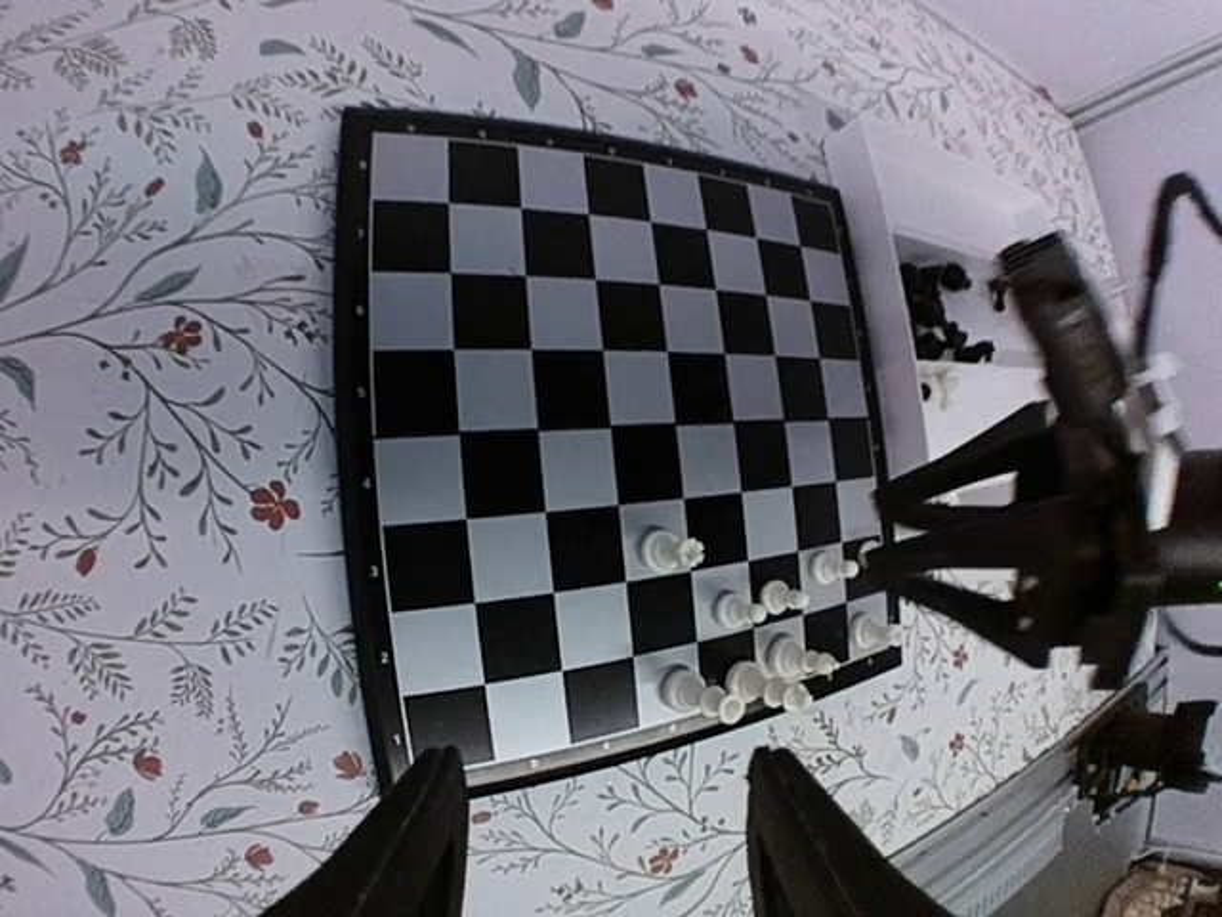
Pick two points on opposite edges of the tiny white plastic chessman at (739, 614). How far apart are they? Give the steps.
Real span ~ 2.0 cm
Endpoints: (714, 603), (756, 622)
Span in the image = sqrt((756 - 714)**2 + (622 - 603)**2) = 46 px
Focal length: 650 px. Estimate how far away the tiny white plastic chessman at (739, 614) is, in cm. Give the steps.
Distance from the camera = focal length * real span / span in the image = 650 * 2.0 / 46 = 28.3 cm
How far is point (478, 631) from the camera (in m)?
0.233
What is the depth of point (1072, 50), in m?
0.555
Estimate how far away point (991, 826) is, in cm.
38.9
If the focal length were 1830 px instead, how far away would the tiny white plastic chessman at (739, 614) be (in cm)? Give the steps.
Distance from the camera = focal length * real span / span in the image = 1830 * 2.0 / 46 = 79.6 cm
